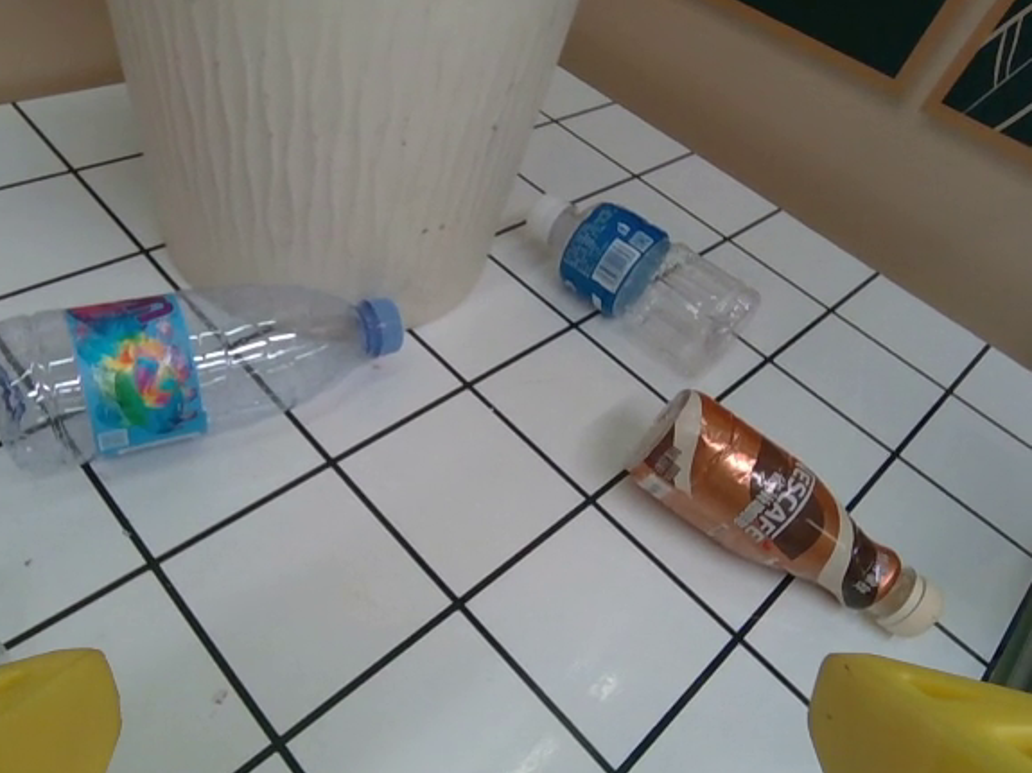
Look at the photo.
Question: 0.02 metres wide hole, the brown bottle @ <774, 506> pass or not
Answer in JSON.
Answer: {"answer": false}

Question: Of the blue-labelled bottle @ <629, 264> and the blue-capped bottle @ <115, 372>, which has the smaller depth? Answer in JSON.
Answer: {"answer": "blue-capped bottle"}

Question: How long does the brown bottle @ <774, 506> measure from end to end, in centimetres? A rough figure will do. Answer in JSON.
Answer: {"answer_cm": 17}

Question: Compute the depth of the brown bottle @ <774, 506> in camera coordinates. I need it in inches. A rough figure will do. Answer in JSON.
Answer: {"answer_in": 13}

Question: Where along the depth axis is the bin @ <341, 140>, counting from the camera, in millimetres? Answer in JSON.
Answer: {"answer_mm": 320}

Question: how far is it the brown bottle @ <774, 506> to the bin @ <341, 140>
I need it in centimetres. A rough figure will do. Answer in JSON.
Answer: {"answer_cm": 27}

